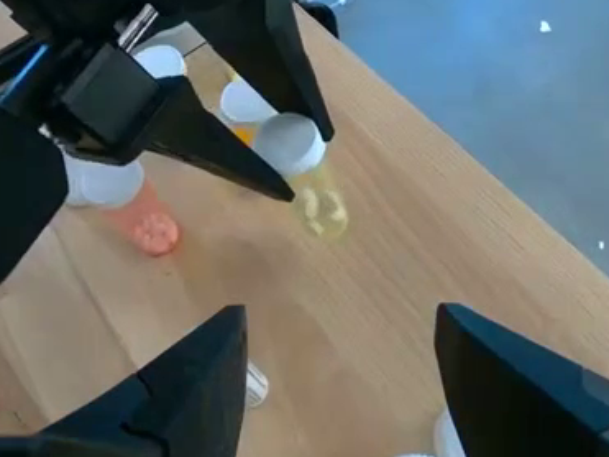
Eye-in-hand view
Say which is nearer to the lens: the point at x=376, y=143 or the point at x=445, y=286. Going with the point at x=445, y=286.
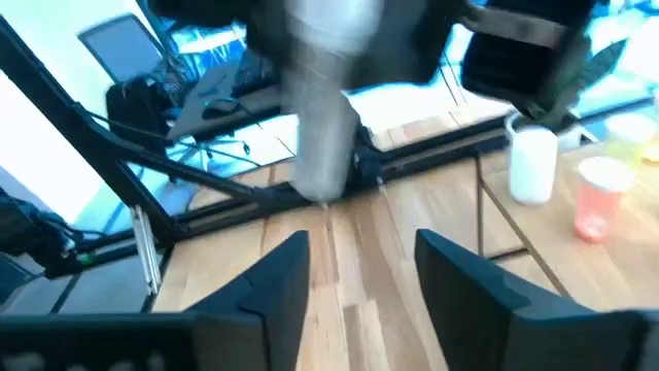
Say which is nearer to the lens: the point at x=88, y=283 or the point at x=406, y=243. Going with the point at x=406, y=243.
